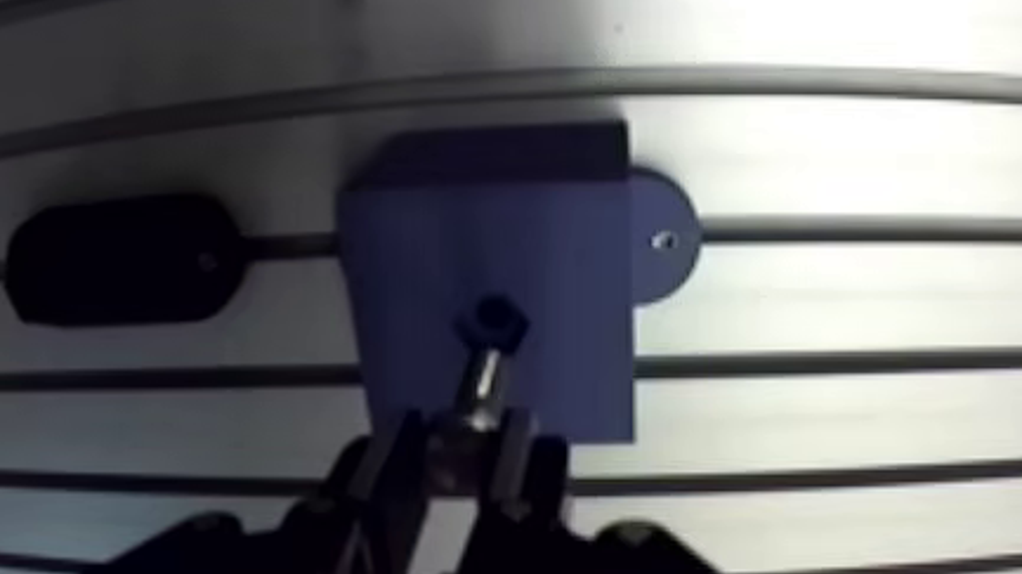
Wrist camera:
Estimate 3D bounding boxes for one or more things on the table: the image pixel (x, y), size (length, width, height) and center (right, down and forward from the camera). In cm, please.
black plastic part: [173, 258], [10.0, 4.2, 1.8], [-14.3, -1.2, 31.0] cm

